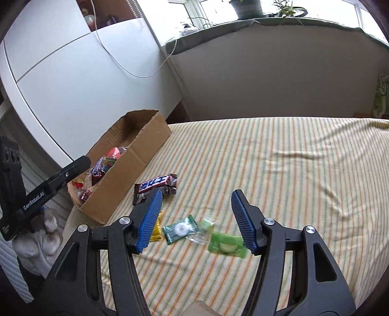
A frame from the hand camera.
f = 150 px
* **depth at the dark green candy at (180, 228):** 18 cm
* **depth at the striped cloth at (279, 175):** 18 cm
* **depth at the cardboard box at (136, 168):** 27 cm
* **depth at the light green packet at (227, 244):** 14 cm
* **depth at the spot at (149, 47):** 54 cm
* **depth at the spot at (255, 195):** 17 cm
